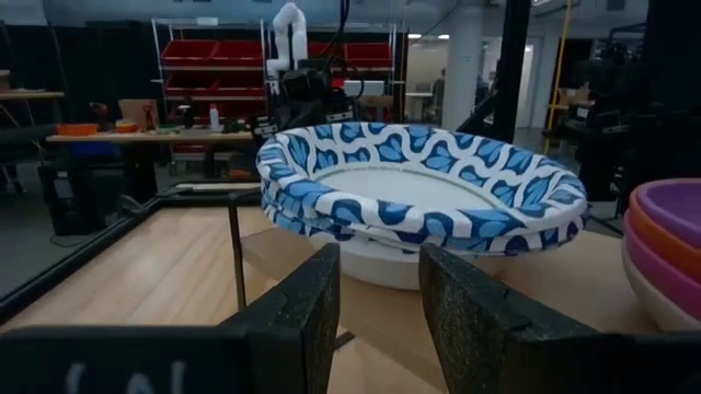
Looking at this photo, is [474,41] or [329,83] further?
[474,41]

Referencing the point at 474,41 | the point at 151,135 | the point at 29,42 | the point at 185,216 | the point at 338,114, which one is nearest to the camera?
the point at 338,114

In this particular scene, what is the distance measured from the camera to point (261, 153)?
0.636 ft

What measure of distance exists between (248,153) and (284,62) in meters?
0.724

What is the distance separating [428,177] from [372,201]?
150 millimetres

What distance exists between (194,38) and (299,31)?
1.990m

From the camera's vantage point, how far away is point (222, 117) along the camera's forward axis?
3.209 m

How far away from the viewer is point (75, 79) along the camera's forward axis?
3.316 metres

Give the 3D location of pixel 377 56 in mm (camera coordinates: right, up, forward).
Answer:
(292, 1710, 4191)

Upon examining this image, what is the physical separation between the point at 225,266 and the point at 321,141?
0.329m

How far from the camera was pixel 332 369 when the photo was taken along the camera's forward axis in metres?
0.327

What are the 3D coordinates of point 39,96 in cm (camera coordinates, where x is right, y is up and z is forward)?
(-268.9, 89.4, 302.0)

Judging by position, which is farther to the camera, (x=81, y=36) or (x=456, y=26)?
(x=456, y=26)

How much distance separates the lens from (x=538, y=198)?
0.201m

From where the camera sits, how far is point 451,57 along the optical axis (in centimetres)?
460.1

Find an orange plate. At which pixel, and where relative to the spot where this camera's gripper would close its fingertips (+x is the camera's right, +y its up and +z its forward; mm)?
(671, 247), offset (99, 3, 10)

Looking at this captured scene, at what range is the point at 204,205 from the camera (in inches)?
29.81

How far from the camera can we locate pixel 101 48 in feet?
11.147
